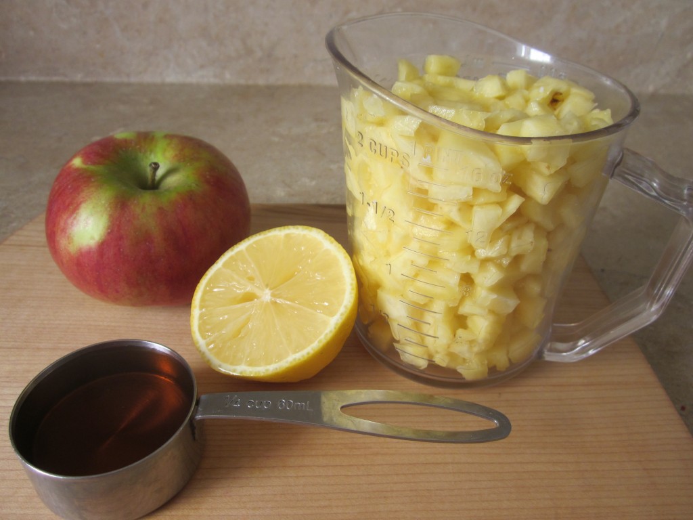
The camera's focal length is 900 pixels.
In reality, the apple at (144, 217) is 74 millimeters wide.
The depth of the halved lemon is 309 millimeters.
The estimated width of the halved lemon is 61 millimeters.
